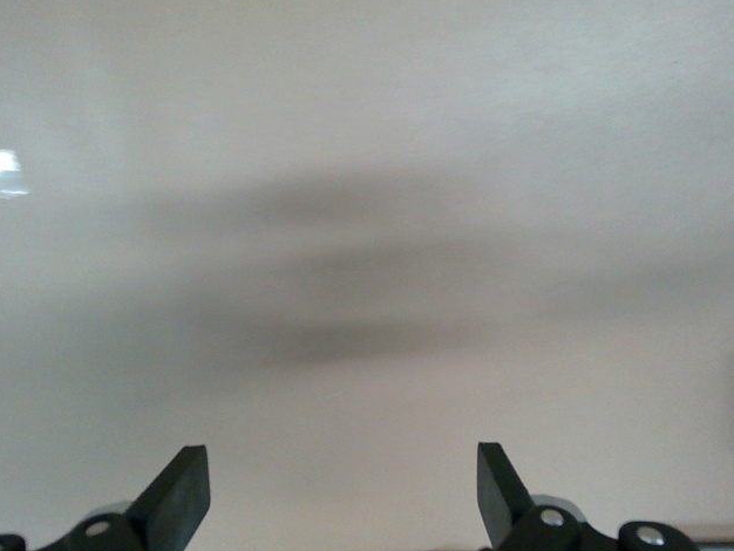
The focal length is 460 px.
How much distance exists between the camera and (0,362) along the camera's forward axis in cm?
37.5

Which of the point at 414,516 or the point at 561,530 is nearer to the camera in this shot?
the point at 561,530

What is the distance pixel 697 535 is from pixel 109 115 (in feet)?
1.759

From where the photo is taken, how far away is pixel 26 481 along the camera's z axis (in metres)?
0.411

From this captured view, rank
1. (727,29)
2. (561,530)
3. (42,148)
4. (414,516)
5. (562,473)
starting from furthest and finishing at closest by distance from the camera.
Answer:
(414,516) → (562,473) → (42,148) → (727,29) → (561,530)

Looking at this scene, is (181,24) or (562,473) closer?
(181,24)

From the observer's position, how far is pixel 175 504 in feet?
0.408

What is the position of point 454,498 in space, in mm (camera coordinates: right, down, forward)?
(71, 183, 366)

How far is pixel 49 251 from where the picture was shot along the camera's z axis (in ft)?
1.114

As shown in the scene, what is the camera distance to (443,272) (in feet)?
1.023

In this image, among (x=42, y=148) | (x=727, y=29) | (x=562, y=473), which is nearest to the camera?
(x=727, y=29)

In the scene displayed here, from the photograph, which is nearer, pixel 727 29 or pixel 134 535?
pixel 134 535

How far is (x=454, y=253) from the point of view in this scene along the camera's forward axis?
307mm

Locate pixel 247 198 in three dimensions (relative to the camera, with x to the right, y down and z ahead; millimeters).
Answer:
(-81, -52, 311)

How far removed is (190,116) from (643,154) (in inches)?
11.34

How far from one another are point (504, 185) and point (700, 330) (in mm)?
169

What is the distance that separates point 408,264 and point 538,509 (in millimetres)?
216

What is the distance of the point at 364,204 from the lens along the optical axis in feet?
0.997

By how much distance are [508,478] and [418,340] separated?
0.679 feet

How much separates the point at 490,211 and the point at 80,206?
0.288 m

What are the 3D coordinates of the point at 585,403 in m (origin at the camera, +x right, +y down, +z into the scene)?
(0.161, 0.095, 0.329)

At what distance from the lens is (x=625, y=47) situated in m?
0.260

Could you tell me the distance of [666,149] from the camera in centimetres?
27.3
